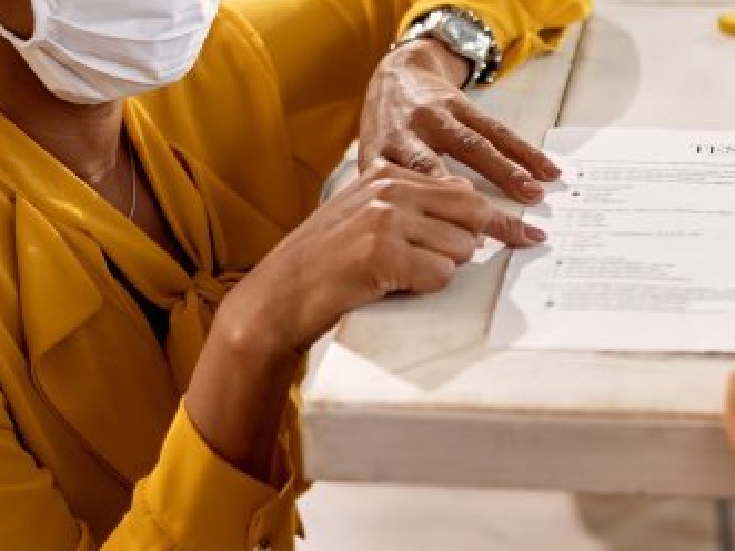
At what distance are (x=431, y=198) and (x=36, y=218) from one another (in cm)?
26

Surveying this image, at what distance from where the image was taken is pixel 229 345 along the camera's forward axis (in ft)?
3.50

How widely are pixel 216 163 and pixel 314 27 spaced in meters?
0.13

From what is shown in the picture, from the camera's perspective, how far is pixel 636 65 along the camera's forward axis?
139cm

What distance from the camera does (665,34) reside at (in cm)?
145

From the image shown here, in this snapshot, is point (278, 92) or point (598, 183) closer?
point (598, 183)

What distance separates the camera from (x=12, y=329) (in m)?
1.21

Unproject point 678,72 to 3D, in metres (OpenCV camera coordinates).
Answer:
(0.21, -0.13, 1.38)

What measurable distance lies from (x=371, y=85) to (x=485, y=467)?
0.41 m

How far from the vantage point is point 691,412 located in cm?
96

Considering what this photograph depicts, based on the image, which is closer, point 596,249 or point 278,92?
point 596,249

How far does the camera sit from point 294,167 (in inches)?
60.1

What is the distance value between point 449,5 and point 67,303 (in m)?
0.35

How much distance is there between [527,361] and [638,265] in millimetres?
117

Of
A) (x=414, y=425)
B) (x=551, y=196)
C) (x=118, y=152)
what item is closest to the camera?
(x=414, y=425)

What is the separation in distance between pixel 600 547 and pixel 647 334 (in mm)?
1315

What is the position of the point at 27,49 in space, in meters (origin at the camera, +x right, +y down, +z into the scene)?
(-0.20, -0.14, 1.29)

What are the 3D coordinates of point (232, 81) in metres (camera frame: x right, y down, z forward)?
(-0.09, -0.14, 1.48)

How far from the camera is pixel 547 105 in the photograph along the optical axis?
133cm

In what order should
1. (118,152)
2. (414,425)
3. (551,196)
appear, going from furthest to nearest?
(118,152)
(551,196)
(414,425)

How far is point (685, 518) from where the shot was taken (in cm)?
235

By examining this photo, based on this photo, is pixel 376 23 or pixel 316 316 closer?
pixel 316 316

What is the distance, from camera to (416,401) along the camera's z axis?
0.99 metres
